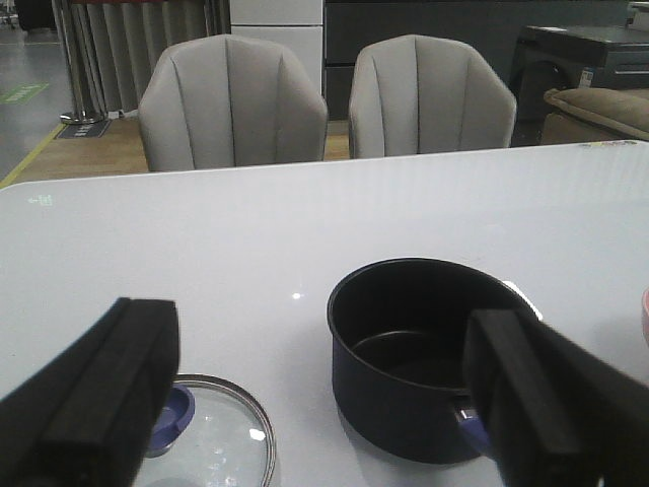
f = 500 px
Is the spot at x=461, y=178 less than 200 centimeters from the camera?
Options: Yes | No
Yes
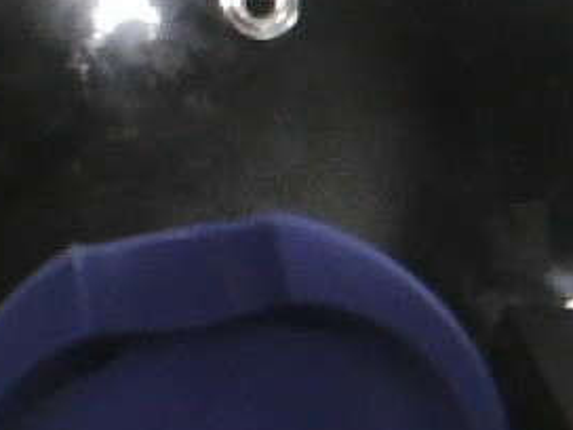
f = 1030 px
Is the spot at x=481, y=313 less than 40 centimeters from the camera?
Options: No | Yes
Yes
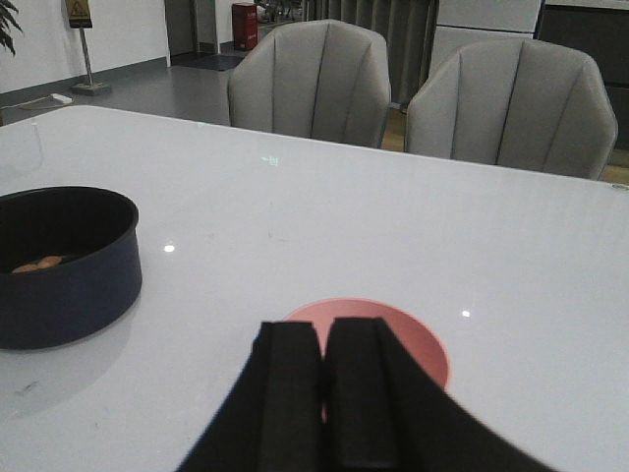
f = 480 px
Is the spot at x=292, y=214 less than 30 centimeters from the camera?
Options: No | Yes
No
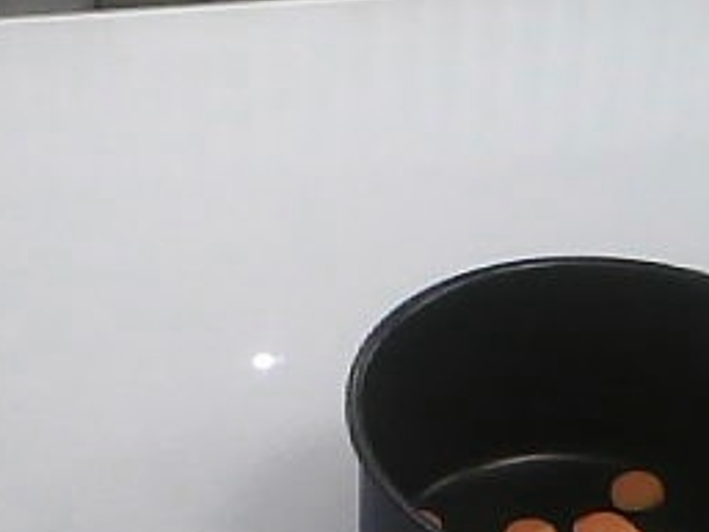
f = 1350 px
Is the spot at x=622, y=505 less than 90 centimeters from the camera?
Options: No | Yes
Yes
